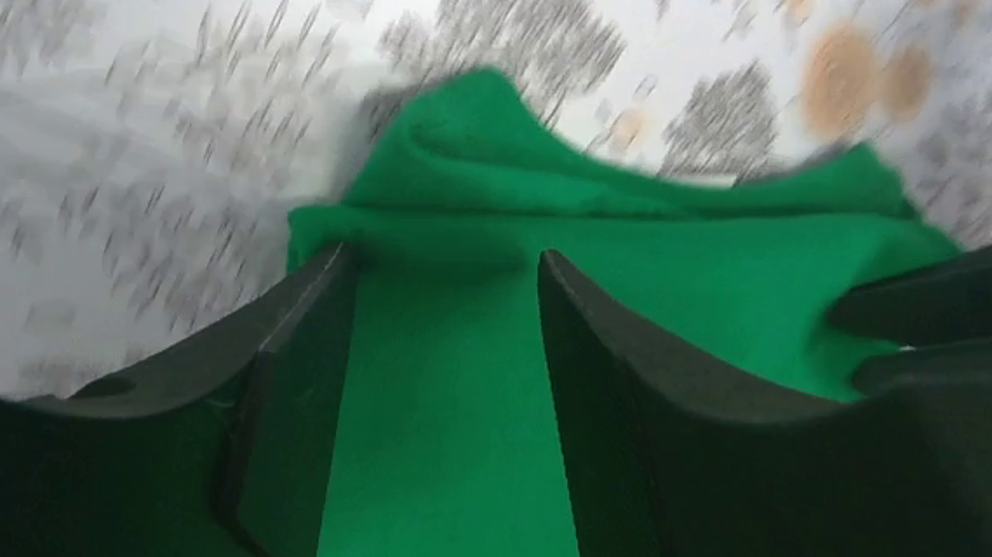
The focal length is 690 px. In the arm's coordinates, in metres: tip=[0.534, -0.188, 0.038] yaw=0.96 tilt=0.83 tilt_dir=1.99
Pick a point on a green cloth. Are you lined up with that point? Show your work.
Green cloth: pixel (448, 484)
Going straight down, the gripper lands at: (425, 252)
Offset right in the picture ≈ 0.008 m
Offset up in the picture ≈ -0.064 m
Picture right, in the arm's axes = (cos(yaw), sin(yaw)) = (cos(0.96), sin(0.96)) = (0.574, 0.819)
Picture up, in the arm's axes = (-sin(yaw), cos(yaw)) = (-0.819, 0.574)
Move = offset right × picture right + offset up × picture up = 0.008 × (0.574, 0.819) + (-0.064) × (-0.819, 0.574) = (0.057, -0.030) m
Target = tip + move = (0.534, -0.188) + (0.057, -0.030) = (0.591, -0.218) m
Length of the move = √(0.057² + (-0.030)²) = 0.064 m
Lined up (within 0.02 m)? 0.064 ≥ 0.02, so no
